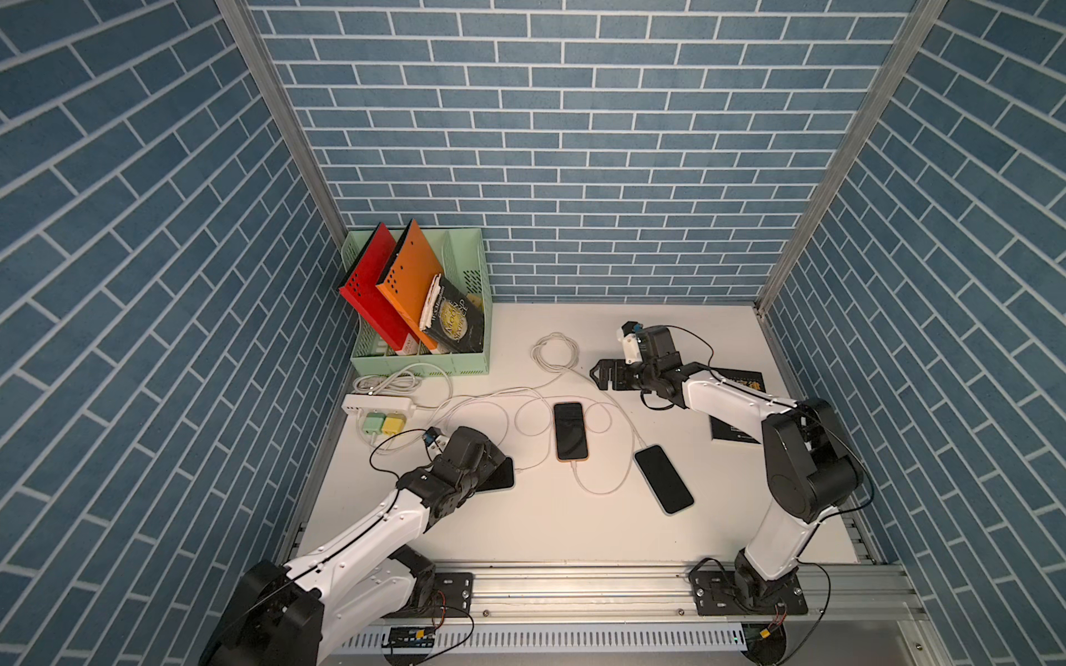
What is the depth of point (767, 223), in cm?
106.2
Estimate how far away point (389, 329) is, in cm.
93.7
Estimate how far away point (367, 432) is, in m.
0.946
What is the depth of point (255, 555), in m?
0.772
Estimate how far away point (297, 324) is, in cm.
90.2
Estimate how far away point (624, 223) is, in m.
1.055
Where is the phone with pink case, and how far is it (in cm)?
(569, 420), 96.6 cm
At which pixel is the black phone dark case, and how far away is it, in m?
(655, 467), 0.907 m
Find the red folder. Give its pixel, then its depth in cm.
(359, 286), 87.5 cm
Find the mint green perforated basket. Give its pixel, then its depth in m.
(459, 255), 1.074 m
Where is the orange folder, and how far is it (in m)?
(403, 281), 0.889 m
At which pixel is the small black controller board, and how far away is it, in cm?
(399, 636), 73.5 cm
